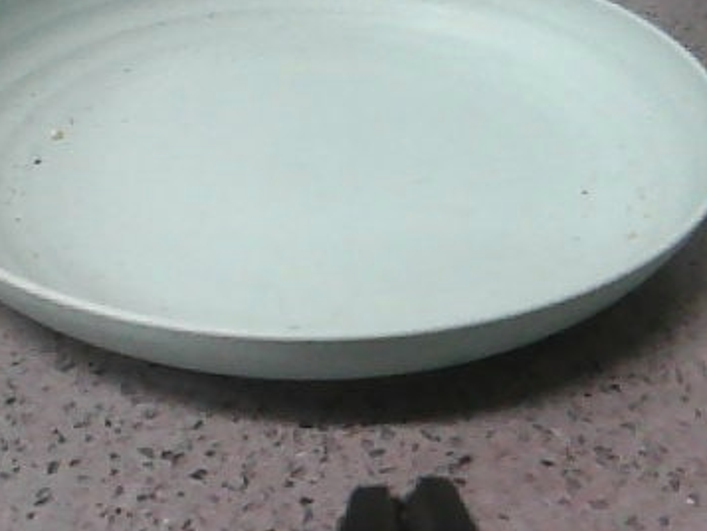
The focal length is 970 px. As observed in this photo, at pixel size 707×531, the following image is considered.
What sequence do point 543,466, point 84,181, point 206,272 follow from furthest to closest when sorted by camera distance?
point 84,181 → point 206,272 → point 543,466

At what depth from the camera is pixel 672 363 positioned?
0.668ft

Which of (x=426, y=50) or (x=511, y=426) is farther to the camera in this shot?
(x=426, y=50)

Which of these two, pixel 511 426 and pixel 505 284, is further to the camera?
pixel 505 284

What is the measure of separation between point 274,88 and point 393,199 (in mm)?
68

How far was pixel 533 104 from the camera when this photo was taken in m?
0.29

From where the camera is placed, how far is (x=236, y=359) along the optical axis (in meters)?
0.17

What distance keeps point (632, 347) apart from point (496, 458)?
47 millimetres

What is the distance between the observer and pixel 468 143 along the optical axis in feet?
0.89

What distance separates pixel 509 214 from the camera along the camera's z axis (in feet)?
0.80

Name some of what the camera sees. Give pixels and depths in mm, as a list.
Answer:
- mint-green plate [303, 135]: 273 mm

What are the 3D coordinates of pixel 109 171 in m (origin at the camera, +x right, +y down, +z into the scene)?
(-0.062, -0.024, 0.256)

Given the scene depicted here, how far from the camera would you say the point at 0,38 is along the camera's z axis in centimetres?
27.8

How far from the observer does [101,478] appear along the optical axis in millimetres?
177

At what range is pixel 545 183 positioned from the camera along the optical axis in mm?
256

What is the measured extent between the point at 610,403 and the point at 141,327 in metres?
0.09

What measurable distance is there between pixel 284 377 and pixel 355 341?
0.063ft

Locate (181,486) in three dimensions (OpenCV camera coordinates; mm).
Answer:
(-31, 40, 175)
